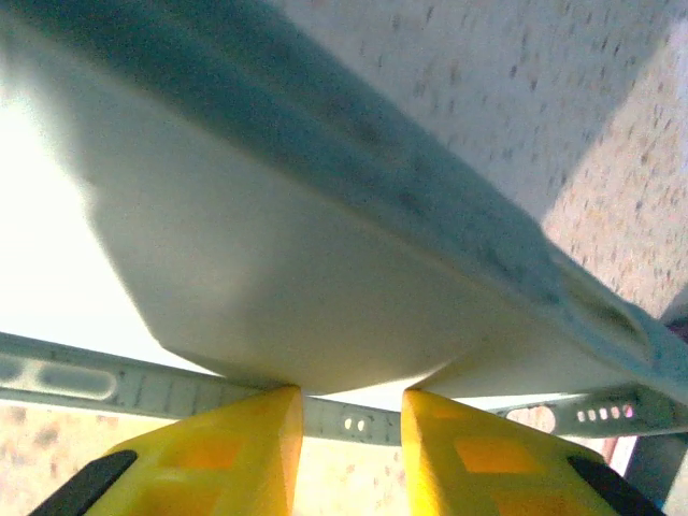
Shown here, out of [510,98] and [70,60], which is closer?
[70,60]

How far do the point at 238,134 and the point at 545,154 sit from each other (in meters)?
0.092

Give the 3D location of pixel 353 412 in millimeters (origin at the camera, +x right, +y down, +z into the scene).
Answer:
(2, 41, 110)

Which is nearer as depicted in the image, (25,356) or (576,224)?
(25,356)

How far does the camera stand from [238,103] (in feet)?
0.223

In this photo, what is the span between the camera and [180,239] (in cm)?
6.8

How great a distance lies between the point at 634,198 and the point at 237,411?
0.495 ft

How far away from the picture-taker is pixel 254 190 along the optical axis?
0.066m

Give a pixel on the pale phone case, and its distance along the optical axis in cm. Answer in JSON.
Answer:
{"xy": [323, 269], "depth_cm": 7.6}

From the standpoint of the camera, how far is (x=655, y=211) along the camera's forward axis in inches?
6.22

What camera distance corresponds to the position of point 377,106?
0.290 ft

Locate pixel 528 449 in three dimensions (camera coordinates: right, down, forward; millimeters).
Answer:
(29, 30, 65)

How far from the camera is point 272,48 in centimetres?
7.5

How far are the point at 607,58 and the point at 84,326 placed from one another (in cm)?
14.8

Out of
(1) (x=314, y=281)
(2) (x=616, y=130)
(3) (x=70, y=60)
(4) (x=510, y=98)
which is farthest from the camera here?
(2) (x=616, y=130)

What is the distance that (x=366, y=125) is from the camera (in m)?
0.088

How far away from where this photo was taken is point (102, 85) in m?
0.054

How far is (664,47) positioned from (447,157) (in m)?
0.091
